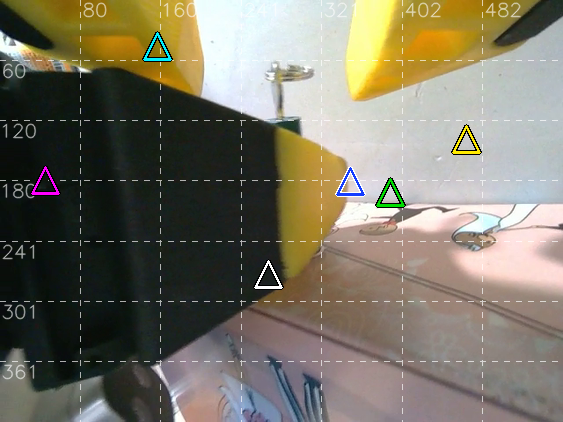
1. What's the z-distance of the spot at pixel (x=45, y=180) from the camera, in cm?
5.8
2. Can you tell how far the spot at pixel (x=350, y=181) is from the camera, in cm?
16.6
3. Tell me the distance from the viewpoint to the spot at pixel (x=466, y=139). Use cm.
12.2
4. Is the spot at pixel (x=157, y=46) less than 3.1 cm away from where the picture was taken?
no
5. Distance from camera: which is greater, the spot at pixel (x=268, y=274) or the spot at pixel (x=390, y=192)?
spot at pixel (x=390, y=192)
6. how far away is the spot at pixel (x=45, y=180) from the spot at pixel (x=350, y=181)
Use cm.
13.0
